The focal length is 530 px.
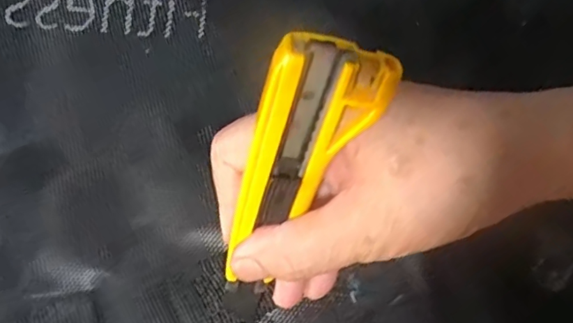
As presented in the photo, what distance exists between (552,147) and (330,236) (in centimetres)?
8.7

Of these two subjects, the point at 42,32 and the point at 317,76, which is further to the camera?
the point at 42,32

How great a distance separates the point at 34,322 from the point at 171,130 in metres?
0.121

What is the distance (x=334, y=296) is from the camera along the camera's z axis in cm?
27.5

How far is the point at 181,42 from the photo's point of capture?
30.4cm

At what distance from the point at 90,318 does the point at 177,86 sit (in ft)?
0.434

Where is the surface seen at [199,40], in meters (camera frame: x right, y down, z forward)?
(-0.050, -0.070, 0.304)

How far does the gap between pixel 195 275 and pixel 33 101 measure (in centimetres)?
13.5

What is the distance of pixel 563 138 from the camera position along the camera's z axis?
0.624 feet

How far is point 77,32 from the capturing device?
304mm

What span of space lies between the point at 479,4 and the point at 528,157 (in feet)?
0.510

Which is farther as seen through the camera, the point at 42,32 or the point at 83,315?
the point at 42,32

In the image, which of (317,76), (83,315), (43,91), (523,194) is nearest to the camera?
(317,76)

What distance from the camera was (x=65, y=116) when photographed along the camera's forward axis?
0.979ft

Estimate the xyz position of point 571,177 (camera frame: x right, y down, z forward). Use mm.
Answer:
(105, 6, 194)

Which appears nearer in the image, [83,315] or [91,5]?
[83,315]

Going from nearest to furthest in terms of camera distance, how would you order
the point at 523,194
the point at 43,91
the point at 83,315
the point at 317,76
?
the point at 317,76 → the point at 523,194 → the point at 83,315 → the point at 43,91

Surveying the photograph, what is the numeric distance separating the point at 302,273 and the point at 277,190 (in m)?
0.036

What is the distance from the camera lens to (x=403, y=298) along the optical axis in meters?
0.273

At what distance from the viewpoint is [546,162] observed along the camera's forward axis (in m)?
0.192

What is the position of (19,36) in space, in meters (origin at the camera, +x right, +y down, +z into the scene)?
(-0.152, -0.071, 0.302)

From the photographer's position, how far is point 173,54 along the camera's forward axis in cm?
30.3

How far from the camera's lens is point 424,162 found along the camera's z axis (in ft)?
0.618
